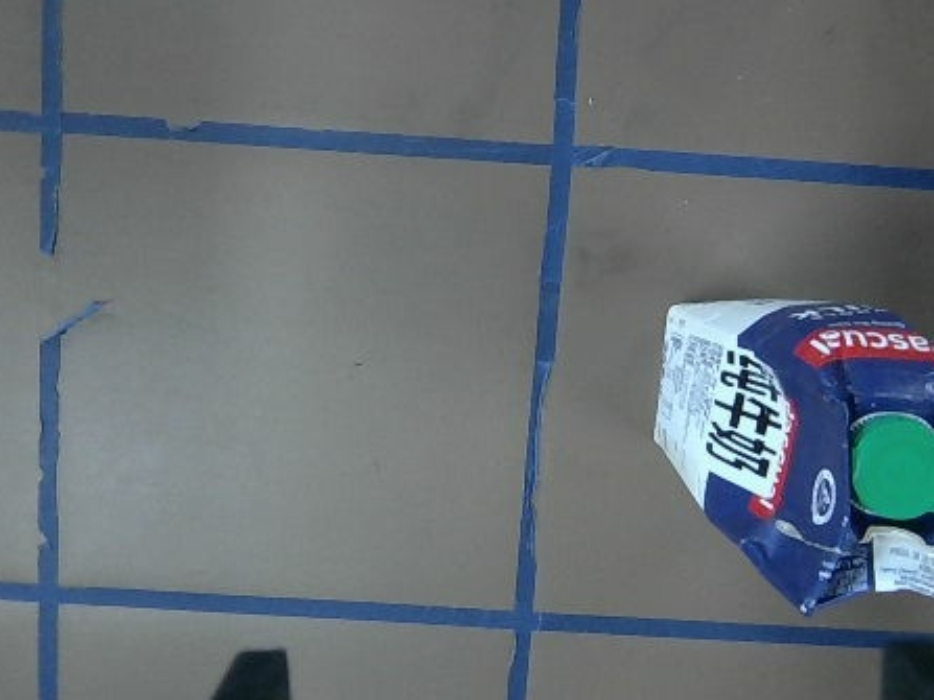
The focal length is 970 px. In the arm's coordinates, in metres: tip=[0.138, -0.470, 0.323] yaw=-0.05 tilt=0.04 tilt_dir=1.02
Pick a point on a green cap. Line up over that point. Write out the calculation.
Green cap: at (909, 477)
Spot straight below the gripper: (522, 380)
Gap right in the picture ≈ 0.113 m
Gap up in the picture ≈ -0.005 m
Picture right, in the arm's axes = (cos(yaw), sin(yaw)) = (cos(-0.05), sin(-0.05)) = (0.999, -0.050)
Picture up, in the arm's axes = (-sin(yaw), cos(yaw)) = (0.050, 0.999)
Move = gap right × picture right + gap up × picture up = 0.113 × (0.999, -0.050) + (-0.005) × (0.050, 0.999) = (0.113, -0.011) m
Target = tip + move = (0.138, -0.470) + (0.113, -0.011) = (0.251, -0.481) m
Distance to move = √(0.113² + (-0.011)²) = 0.114 m
Lined up before moving (within 0.02 m)? 0.114 ≥ 0.02, so no
